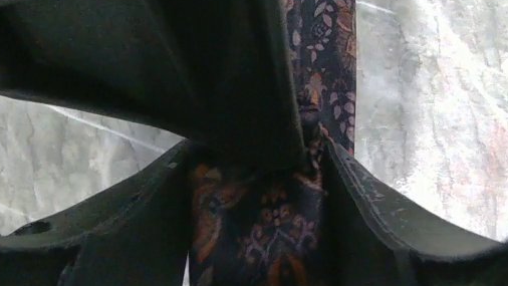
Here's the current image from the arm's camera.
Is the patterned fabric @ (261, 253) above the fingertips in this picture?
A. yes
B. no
B
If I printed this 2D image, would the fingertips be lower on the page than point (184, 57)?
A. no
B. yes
B
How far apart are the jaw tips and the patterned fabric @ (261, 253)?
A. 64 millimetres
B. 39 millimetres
B
